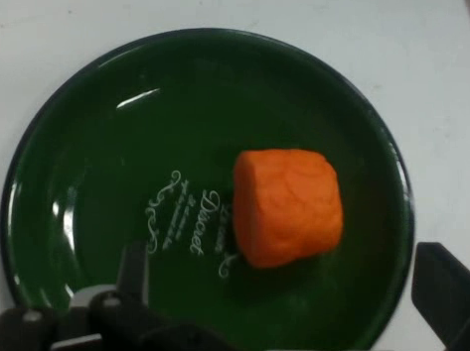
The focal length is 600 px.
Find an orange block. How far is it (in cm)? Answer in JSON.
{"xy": [286, 207], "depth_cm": 29.7}
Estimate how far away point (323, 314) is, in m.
0.320
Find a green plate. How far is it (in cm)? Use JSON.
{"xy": [90, 151], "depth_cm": 36.9}
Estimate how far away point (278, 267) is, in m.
0.337
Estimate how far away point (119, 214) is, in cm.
35.6
